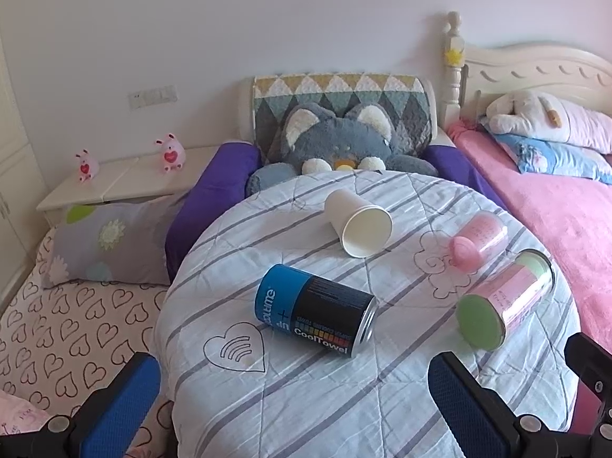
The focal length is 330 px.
The blue-black can measures 0.063 m across.
Tip to tip, the blue-black can measures about 0.117 m.
When the grey plush cat and the blue-black can are compared by distance to the camera, the closer is the blue-black can.
Relative to the camera, the round striped table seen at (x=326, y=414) sits at a depth of 0.273 m.
From the camera's viewpoint, the farther of the white paper cup seen at (x=360, y=225) and the heart-print mattress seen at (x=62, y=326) is the heart-print mattress.
Between the pink-green canister and the small pink cup seen at (x=479, y=240), the one more in the foreground is the pink-green canister.
